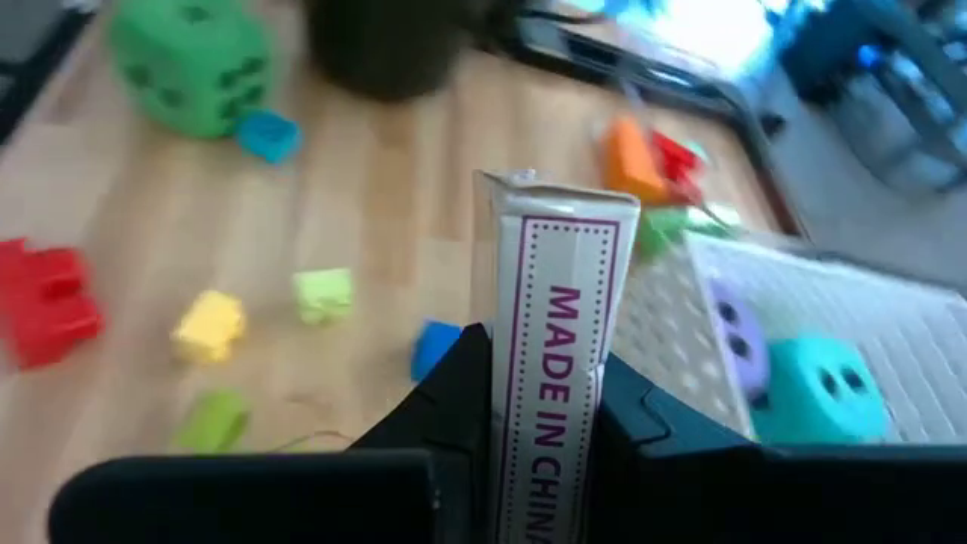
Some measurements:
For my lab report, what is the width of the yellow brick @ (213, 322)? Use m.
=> 0.027
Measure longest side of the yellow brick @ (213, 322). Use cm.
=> 4.2
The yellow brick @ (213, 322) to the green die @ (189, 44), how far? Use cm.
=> 18.6
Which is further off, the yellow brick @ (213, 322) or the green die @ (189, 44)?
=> green die
